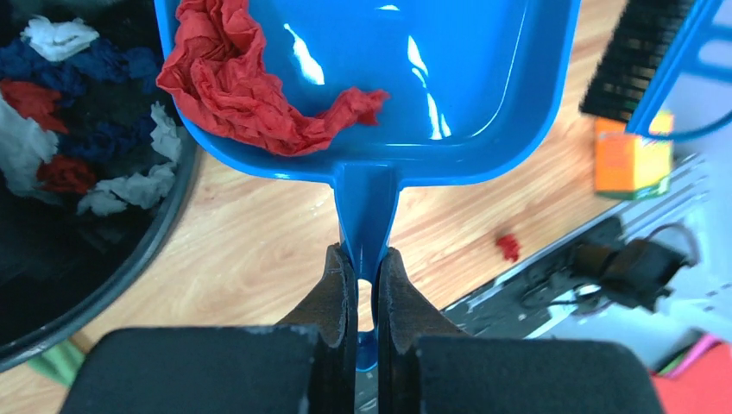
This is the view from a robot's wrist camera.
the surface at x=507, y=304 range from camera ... 56.0 cm
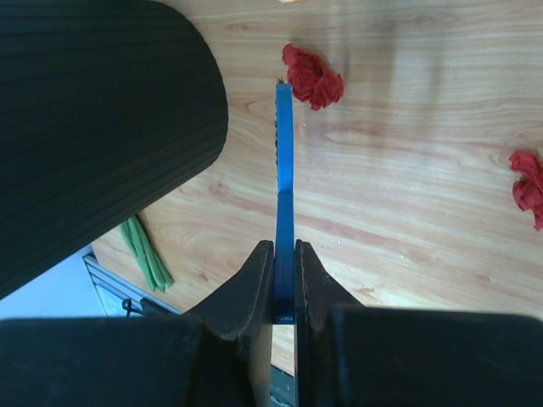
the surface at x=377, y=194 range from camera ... 29.8 cm
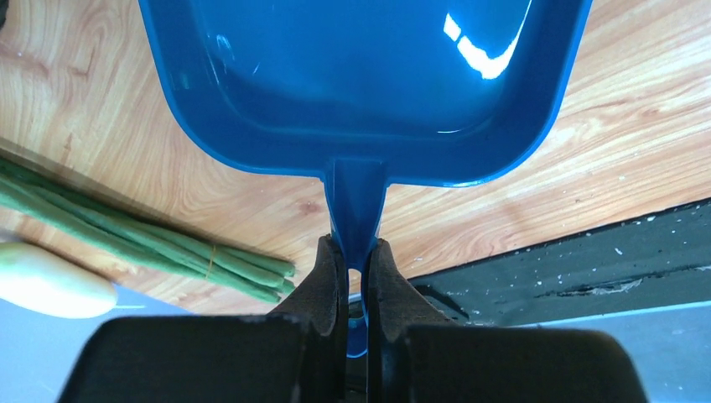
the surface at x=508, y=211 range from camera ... 21.6 cm
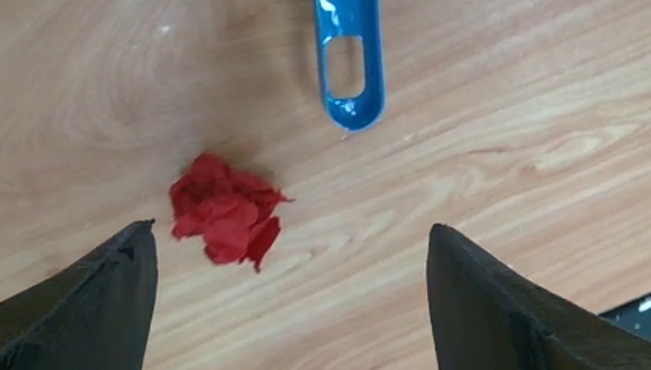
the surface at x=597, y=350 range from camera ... 8.5 cm
